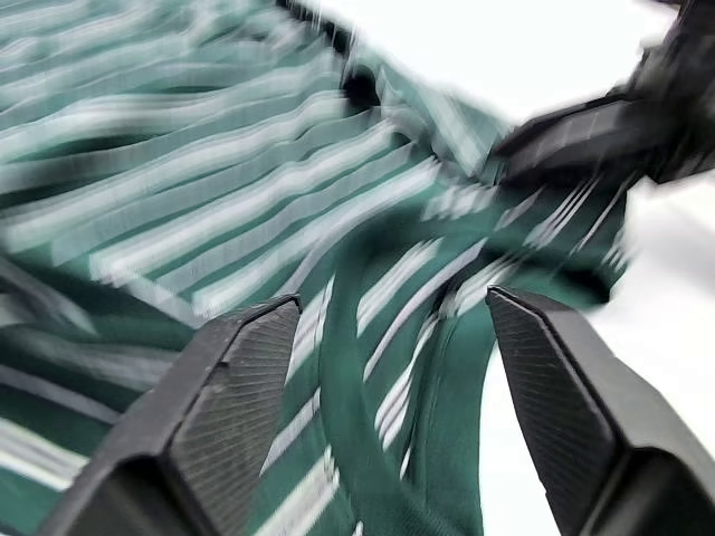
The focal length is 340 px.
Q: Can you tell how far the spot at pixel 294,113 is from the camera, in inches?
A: 8.6 in
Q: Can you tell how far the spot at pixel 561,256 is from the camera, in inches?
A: 7.2 in
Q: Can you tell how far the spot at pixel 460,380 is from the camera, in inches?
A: 5.9 in
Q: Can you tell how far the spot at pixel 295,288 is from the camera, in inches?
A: 6.0 in
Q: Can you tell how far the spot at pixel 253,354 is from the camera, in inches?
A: 2.8 in
